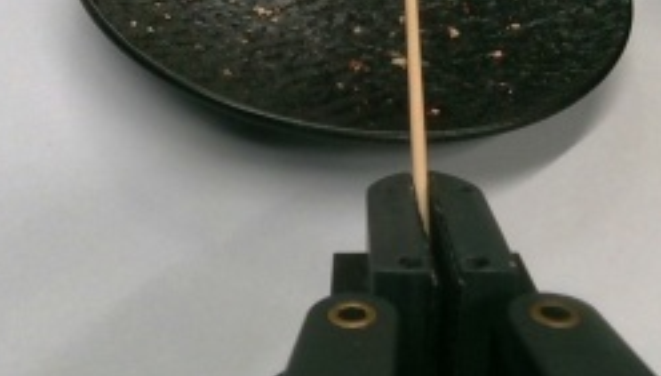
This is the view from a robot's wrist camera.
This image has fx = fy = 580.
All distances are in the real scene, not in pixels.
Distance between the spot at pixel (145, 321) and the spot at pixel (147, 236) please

Around 2.5 cm.

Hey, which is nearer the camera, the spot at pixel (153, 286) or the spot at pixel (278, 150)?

The spot at pixel (153, 286).

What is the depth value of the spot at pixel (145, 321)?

Around 14.8 cm.

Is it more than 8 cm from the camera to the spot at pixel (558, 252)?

Yes.

